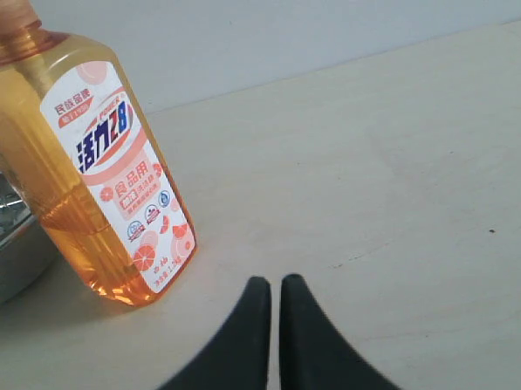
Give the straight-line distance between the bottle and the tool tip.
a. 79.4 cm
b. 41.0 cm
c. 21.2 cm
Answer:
c.
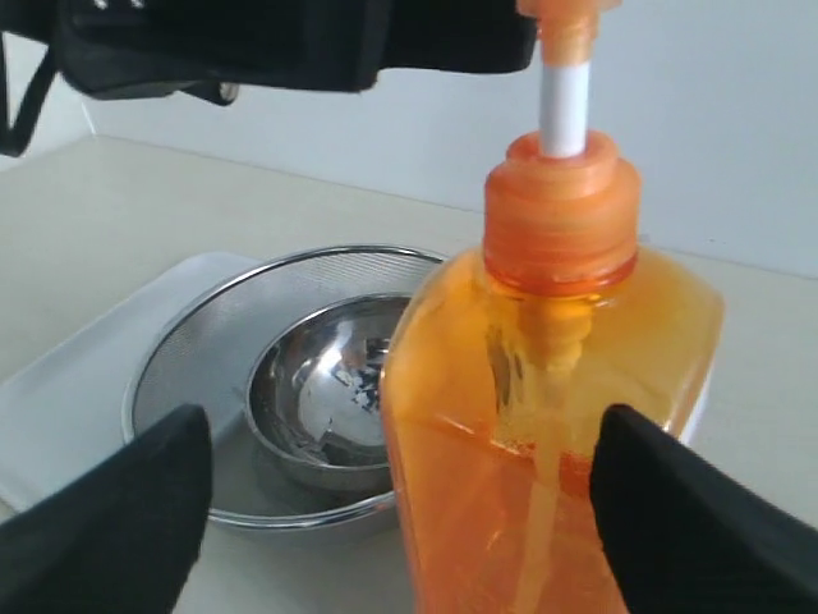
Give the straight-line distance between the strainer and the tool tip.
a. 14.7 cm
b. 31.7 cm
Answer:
b.
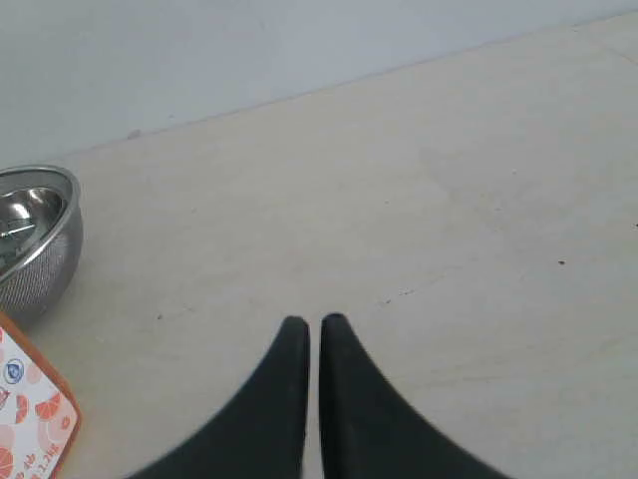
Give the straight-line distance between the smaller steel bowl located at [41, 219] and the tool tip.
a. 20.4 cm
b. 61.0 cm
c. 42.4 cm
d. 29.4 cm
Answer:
c.
